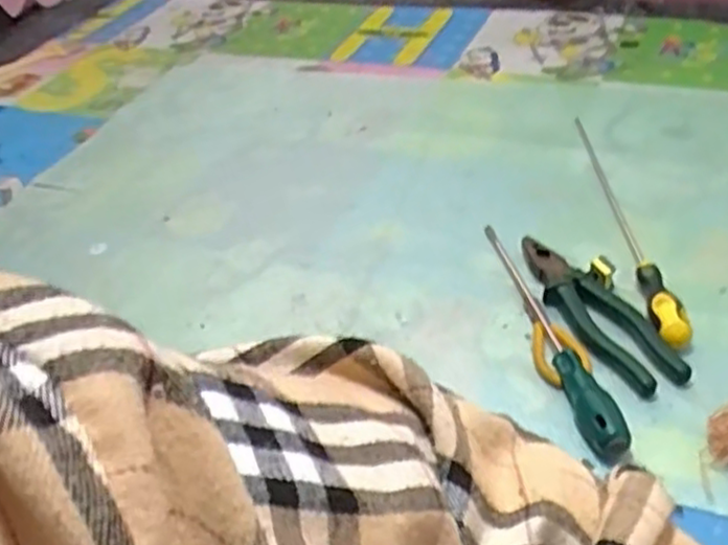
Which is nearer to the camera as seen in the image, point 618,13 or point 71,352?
point 71,352

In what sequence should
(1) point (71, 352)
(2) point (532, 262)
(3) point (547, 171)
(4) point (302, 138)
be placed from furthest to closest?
(4) point (302, 138), (3) point (547, 171), (2) point (532, 262), (1) point (71, 352)

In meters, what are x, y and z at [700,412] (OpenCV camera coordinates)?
(0.250, 0.104, 0.566)

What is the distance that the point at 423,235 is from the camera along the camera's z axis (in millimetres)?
775

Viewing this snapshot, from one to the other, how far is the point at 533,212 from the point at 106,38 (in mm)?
815

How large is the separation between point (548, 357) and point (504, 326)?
5.2 centimetres

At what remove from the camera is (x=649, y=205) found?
2.530 feet

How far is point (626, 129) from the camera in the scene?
883 mm

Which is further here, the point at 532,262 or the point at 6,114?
the point at 6,114

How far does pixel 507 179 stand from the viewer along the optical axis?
835mm

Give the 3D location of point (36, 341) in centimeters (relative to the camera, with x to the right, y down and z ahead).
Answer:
(-6.4, 1.3, 14.7)

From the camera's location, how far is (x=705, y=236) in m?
0.733

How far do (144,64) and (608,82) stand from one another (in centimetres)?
67.4

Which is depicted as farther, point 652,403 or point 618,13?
point 618,13

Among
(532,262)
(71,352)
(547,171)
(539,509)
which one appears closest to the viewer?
(71,352)

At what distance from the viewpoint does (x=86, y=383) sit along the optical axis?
140 millimetres

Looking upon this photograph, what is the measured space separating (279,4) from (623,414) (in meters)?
1.004

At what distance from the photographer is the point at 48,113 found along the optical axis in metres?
1.031

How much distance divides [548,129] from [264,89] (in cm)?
40.7

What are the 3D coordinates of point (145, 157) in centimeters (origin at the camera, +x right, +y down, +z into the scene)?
(-27.8, -14.6, 95.4)

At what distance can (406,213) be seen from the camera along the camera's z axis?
0.811 meters

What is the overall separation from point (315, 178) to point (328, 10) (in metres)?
0.398

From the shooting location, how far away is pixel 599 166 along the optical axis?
0.823 m
